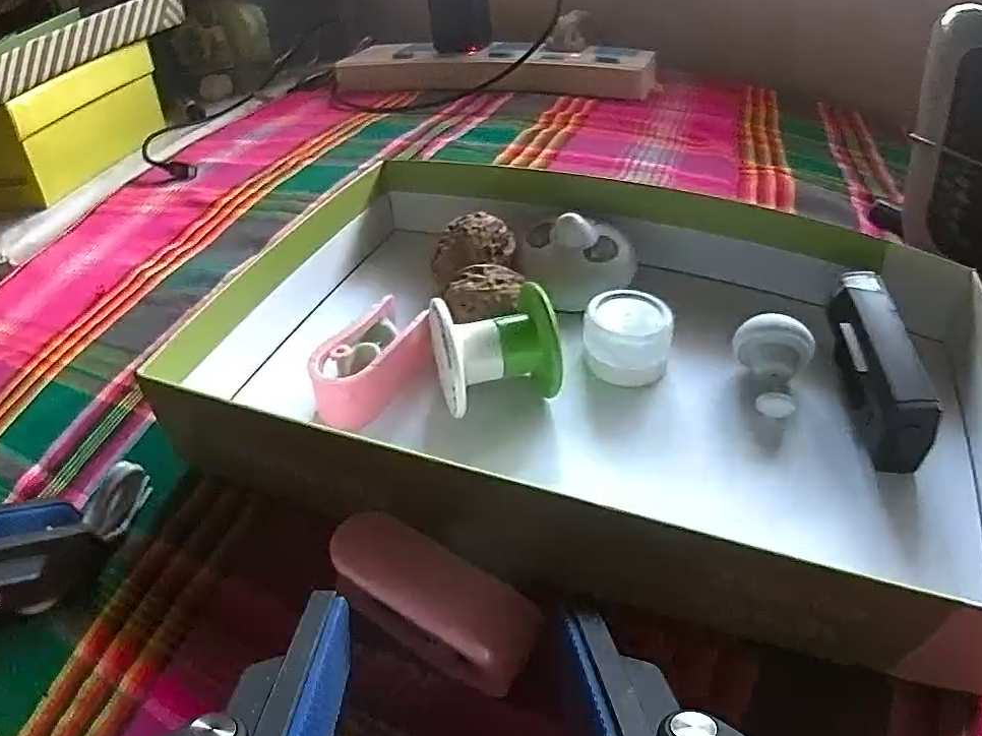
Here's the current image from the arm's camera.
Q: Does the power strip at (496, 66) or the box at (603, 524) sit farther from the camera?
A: The power strip is the farther one.
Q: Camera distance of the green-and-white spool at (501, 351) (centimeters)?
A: It's roughly 16.6 centimeters from the lens.
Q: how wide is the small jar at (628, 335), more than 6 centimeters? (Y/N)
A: N
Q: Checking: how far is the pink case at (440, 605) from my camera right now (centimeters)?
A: Estimated at 12.0 centimeters.
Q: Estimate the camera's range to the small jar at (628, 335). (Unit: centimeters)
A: 17.1 centimeters, roughly.
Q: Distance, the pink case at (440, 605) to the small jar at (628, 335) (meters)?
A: Estimated: 0.097 meters.
